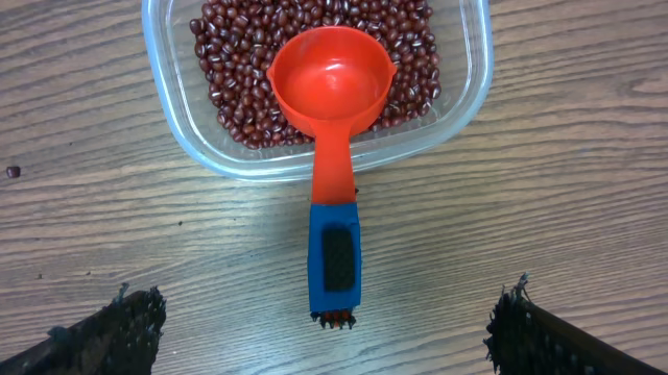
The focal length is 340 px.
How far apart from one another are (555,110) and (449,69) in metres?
0.109

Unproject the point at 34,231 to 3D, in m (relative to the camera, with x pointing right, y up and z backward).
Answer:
(-0.209, -0.033, -0.236)

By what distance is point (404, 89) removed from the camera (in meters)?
0.198

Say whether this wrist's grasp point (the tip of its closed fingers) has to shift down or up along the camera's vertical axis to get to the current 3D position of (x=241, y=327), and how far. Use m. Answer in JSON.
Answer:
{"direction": "down", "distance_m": 0.072}

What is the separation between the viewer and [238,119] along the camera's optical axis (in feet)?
0.667

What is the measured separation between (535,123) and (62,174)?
0.336 m

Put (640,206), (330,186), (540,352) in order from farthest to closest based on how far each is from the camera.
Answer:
(640,206), (330,186), (540,352)

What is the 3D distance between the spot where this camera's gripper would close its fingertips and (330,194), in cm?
6.7

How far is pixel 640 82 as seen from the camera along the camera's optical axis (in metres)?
0.242

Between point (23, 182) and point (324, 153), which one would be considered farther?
point (23, 182)

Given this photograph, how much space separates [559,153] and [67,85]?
347mm

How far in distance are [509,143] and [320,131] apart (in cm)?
15.4

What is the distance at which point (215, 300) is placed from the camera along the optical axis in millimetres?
250

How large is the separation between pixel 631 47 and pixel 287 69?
0.245m

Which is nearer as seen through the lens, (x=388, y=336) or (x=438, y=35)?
(x=438, y=35)

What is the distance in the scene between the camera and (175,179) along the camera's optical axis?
0.236 meters

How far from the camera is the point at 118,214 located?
23.7 centimetres

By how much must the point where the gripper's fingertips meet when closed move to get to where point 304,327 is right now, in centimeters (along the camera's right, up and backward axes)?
(-2.0, -7.3, -16.1)

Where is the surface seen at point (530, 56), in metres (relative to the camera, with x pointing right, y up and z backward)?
(0.140, 0.091, -0.236)

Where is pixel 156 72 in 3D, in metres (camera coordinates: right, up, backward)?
(-0.081, 0.053, -0.156)

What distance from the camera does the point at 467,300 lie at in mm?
258

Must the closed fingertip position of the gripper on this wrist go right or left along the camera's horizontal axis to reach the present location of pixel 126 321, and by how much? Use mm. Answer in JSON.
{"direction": "left", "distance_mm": 47}

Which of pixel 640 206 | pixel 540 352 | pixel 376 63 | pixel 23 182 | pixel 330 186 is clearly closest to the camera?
pixel 540 352

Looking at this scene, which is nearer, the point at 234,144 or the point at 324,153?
the point at 324,153

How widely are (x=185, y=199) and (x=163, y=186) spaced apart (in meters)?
0.017

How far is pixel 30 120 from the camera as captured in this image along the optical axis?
8.91 inches

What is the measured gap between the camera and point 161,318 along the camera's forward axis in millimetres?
94
